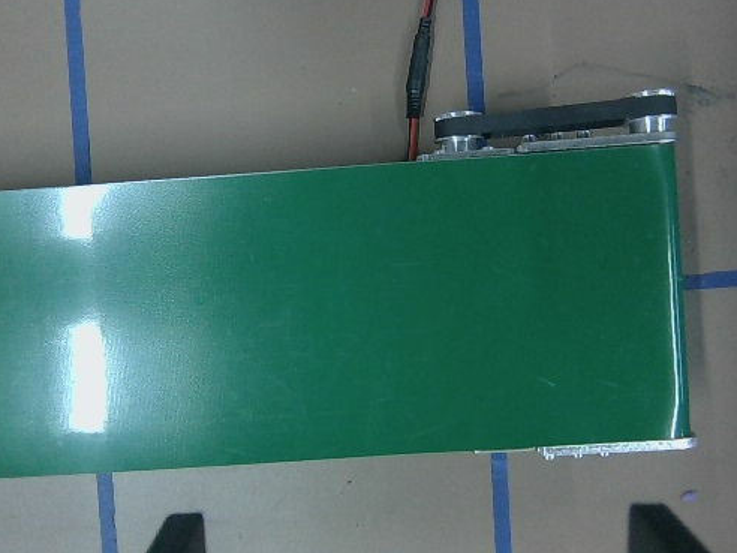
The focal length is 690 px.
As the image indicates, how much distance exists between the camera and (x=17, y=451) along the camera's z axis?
0.36 m

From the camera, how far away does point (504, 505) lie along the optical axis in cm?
42.5

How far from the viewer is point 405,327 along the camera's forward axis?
355mm

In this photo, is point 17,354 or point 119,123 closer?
point 17,354

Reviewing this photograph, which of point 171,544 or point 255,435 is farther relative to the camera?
point 255,435

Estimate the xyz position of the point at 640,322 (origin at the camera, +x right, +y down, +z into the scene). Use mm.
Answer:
(138, 24, 353)

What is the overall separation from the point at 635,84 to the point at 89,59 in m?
0.33

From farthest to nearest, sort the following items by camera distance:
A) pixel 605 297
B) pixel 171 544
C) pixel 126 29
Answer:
pixel 126 29 → pixel 605 297 → pixel 171 544

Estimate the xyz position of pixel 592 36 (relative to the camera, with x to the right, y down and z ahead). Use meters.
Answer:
(0.134, -0.143, 0.411)

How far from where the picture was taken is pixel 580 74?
0.41m

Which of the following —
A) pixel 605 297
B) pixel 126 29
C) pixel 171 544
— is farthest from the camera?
pixel 126 29

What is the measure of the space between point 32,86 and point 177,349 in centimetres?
19.8

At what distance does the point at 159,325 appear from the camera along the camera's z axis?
35.9cm

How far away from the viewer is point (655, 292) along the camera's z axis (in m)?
0.35

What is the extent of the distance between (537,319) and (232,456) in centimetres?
17.1

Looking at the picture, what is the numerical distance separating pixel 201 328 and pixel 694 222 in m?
0.29

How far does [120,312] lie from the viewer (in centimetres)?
35.9

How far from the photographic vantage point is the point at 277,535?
0.43 metres

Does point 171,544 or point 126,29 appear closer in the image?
point 171,544

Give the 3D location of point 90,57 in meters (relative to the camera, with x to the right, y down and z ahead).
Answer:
(-0.170, -0.134, 0.419)

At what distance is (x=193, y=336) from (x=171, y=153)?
4.96 inches

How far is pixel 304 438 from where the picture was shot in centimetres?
35.7

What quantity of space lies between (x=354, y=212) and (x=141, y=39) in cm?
18.3
